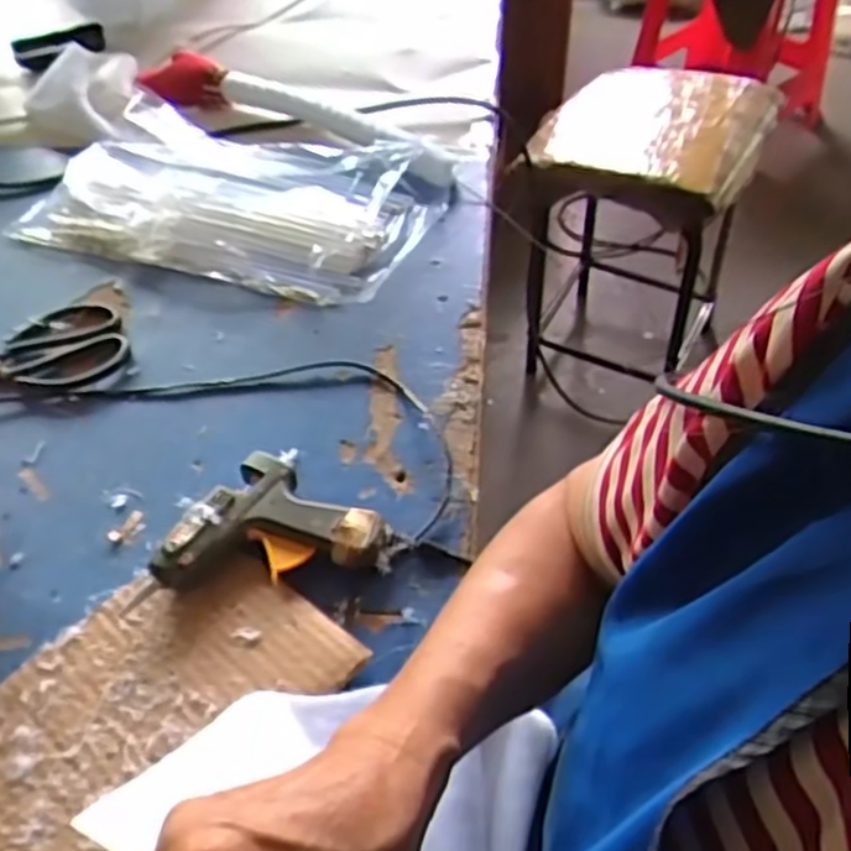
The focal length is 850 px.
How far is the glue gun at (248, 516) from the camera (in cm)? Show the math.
Endpoints: (149, 561), (387, 532)
Real size: about 14.8 cm
Size in the image = sqrt((387 - 149)^2 + (561 - 532)^2) = 240 px
Distance from the camera = focal length * real size / size in the image = 850 * 14.8 / 240 = 52.4 cm
